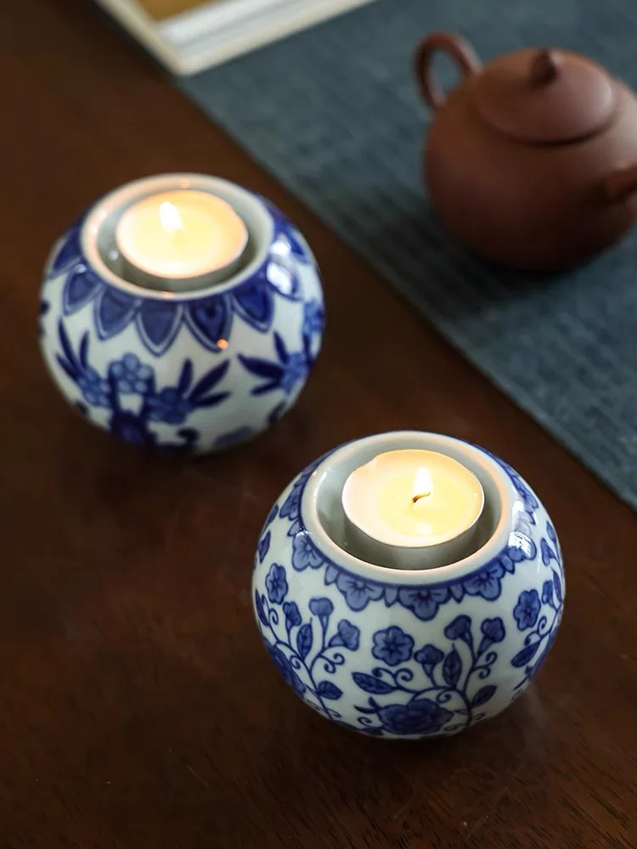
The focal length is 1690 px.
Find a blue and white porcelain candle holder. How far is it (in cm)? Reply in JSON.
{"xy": [408, 612], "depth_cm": 43.8}
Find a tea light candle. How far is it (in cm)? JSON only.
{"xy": [412, 510], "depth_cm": 46.2}
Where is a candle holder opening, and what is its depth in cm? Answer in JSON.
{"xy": [371, 446], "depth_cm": 47.7}
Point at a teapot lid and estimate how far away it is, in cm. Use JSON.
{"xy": [544, 96], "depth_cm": 59.9}
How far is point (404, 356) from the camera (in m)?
0.610
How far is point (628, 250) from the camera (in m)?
0.653
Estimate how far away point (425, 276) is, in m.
0.643
